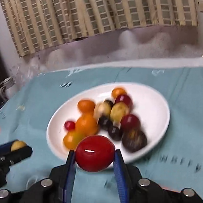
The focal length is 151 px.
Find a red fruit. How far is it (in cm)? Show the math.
Location: (94, 156)
Edge pixels: (75, 153), (114, 153)
Span in pixels = 114 - 75 = 39 px
Actual span ~ 3.0 cm
Distance from the camera = focal length * actual span / span in pixels = 151 * 3.0 / 39 = 11.6 cm
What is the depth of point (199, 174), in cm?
17.3
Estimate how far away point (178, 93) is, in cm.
33.4
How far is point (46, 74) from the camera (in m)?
0.741
